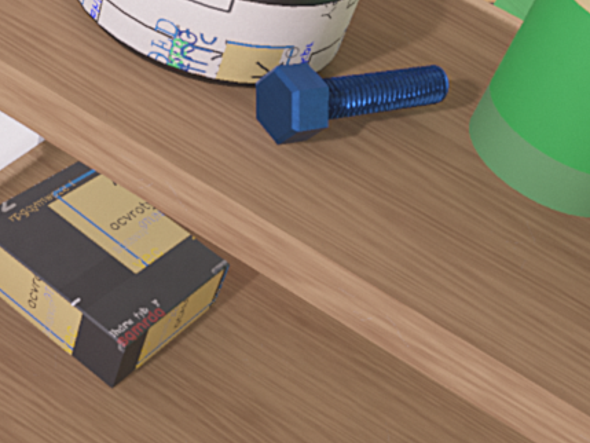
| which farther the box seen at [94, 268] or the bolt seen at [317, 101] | The box. |
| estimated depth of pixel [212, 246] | 18.7in. |
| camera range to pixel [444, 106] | 11.9in. |
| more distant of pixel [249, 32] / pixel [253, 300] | Pixel [253, 300]. |
